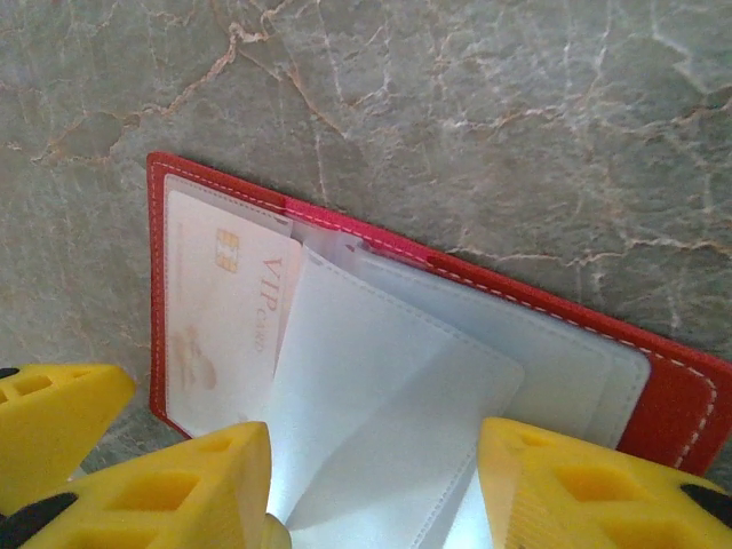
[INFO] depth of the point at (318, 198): 114 millimeters
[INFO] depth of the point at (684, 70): 67 millimeters
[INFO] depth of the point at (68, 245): 205 millimeters
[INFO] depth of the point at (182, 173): 138 millimeters
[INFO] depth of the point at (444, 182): 93 millimeters
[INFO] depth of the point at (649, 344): 77 millimeters
